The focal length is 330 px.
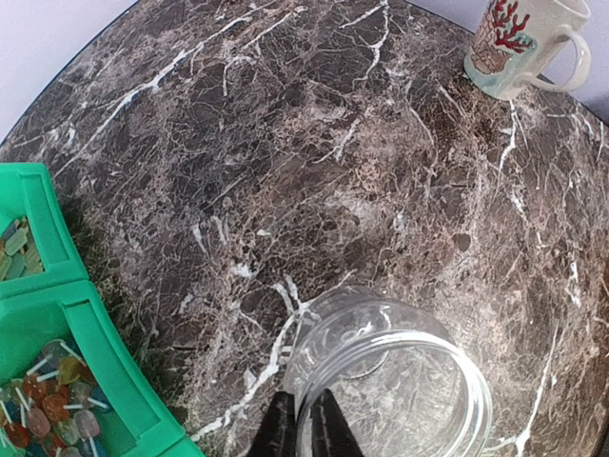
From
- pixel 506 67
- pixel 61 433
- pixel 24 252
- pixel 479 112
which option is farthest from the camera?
pixel 479 112

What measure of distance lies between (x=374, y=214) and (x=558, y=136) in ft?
0.85

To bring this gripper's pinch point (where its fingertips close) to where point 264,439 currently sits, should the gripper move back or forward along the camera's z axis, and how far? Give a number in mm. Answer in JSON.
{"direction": "back", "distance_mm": 27}

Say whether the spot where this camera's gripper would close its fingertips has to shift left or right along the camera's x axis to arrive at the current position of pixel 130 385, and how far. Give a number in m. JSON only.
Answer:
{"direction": "left", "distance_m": 0.101}

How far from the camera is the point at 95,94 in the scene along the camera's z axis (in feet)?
0.91

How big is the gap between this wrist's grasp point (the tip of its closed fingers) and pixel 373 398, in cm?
13.5

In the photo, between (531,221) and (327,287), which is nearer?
(327,287)

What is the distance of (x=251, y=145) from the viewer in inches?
10.13

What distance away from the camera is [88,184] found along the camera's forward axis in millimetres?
243

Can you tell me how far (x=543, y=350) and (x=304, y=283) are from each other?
21.4 centimetres

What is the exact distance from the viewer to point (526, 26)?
193mm

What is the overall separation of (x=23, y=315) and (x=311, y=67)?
0.31m

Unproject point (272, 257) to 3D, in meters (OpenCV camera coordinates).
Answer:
(-0.017, 0.019, 0.229)

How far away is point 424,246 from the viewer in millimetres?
234

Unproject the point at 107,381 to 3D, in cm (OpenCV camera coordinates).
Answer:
(-11.1, 8.9, 15.5)

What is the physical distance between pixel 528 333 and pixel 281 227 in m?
0.22

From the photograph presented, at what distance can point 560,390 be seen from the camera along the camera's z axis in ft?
0.64

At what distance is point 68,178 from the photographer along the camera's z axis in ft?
0.80

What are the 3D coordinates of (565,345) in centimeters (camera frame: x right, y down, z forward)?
(23.8, 10.2, 20.7)

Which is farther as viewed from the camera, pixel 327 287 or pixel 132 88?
pixel 132 88

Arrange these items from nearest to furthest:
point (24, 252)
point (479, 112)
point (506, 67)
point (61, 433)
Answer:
point (61, 433)
point (24, 252)
point (506, 67)
point (479, 112)

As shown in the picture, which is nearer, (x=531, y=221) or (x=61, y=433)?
(x=61, y=433)

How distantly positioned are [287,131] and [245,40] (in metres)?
0.13

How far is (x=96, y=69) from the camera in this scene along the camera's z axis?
289mm

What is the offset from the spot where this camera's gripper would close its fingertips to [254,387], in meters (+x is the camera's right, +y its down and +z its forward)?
(-0.030, 0.051, 0.107)

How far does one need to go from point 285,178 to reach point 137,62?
21.9 cm

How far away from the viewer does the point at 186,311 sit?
0.21m
